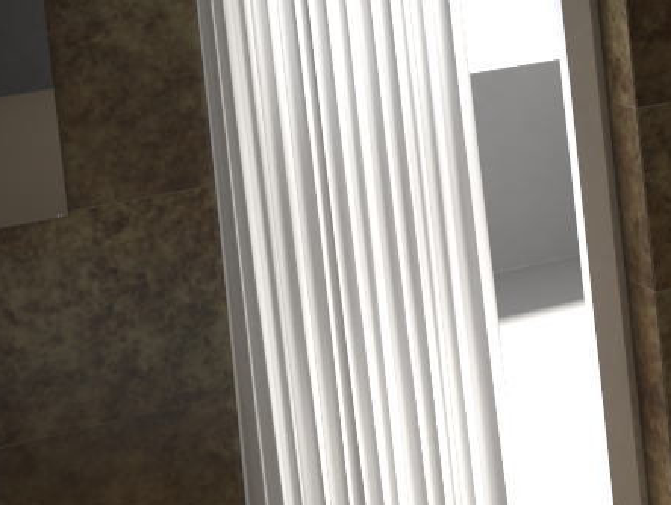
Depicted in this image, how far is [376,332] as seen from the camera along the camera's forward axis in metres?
2.41

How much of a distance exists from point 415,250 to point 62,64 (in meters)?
0.69

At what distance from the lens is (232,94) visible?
2.23m

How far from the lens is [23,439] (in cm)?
233

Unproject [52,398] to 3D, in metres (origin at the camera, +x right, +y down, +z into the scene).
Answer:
(-0.46, 0.22, 2.32)

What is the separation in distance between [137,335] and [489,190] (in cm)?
308

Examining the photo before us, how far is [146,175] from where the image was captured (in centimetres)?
227

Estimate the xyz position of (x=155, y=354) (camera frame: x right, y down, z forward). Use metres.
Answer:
(-0.30, 0.16, 2.35)

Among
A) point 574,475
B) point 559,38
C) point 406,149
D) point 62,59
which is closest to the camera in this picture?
point 62,59

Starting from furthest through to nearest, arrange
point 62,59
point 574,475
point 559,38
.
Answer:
point 574,475 → point 559,38 → point 62,59

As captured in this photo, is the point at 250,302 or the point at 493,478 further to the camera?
the point at 493,478

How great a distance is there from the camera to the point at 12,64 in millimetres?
2166

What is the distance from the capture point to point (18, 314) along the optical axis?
2275 millimetres

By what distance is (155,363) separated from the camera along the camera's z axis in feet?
7.72

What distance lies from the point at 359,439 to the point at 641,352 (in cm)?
62

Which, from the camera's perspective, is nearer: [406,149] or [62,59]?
[62,59]

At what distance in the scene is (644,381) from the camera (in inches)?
107

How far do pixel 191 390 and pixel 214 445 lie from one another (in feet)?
0.34

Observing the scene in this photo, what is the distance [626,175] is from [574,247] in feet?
9.31

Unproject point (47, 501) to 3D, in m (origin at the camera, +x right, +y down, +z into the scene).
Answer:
(-0.46, 0.38, 2.36)

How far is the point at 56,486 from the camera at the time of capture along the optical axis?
2.36 metres

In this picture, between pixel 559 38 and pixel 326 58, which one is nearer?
pixel 326 58

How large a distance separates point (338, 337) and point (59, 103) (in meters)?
0.62
